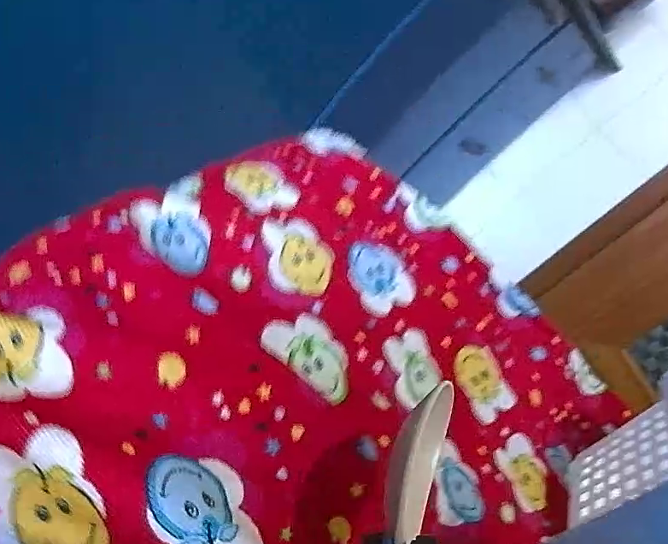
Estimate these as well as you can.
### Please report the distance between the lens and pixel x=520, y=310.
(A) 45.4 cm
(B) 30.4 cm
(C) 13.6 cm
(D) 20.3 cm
(B) 30.4 cm

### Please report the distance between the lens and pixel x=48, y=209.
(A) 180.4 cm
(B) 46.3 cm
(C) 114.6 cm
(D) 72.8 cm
(B) 46.3 cm

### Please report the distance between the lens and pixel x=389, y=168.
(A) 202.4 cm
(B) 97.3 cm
(B) 97.3 cm

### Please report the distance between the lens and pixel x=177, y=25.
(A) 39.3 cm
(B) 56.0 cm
(A) 39.3 cm

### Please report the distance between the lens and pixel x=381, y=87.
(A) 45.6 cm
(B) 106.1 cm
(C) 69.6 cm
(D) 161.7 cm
(C) 69.6 cm

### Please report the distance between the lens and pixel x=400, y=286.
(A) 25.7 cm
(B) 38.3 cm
(A) 25.7 cm

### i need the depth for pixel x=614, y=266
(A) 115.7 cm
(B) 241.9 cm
(A) 115.7 cm

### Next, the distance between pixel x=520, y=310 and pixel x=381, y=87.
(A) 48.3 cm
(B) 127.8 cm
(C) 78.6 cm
(A) 48.3 cm

